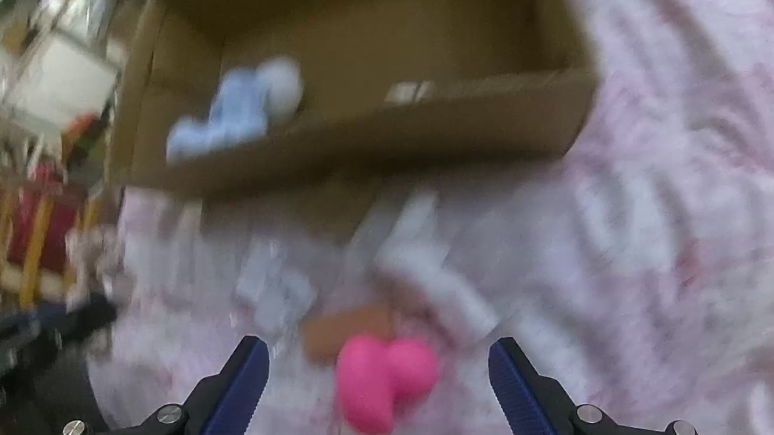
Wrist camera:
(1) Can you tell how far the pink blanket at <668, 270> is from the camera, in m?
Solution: 0.124
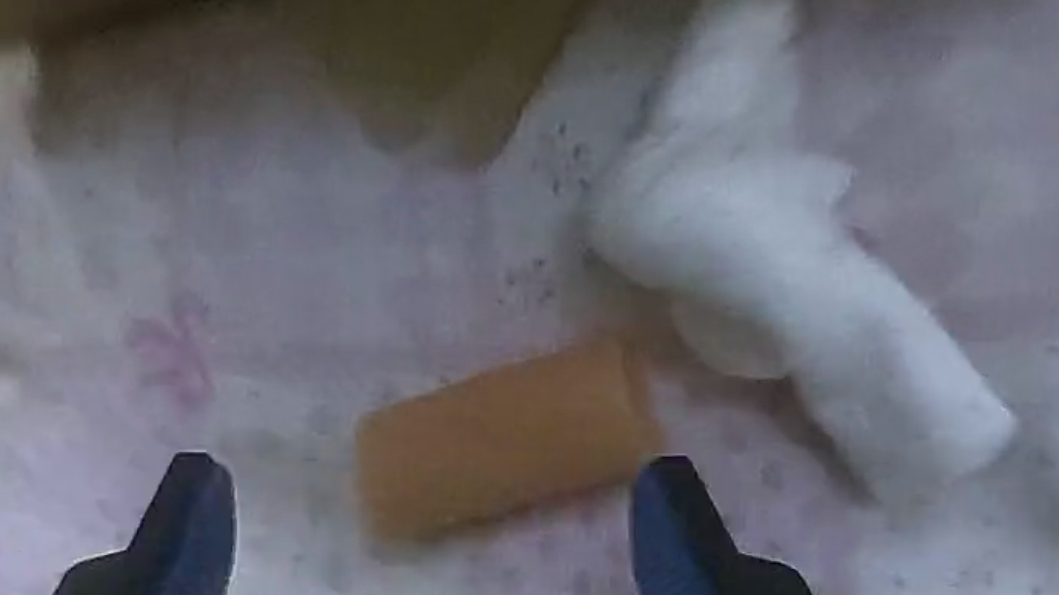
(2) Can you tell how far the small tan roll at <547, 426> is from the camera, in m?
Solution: 0.143
